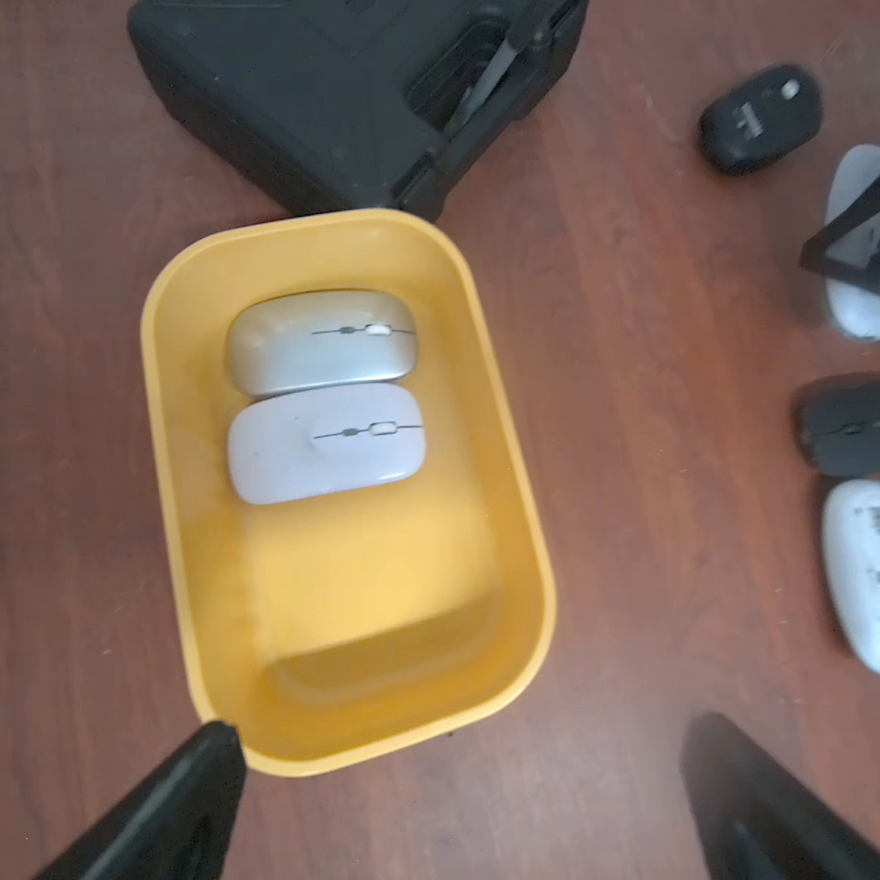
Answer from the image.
Excluding the object nearer the left edge of the view, which one remains, the black mouse seen at (873, 426) or the white mouse seen at (335, 438)? The black mouse.
If the black mouse seen at (873, 426) were pushed toward the right edge of the photo, would it get horizontally farther from the white mouse seen at (335, 438)? Yes.
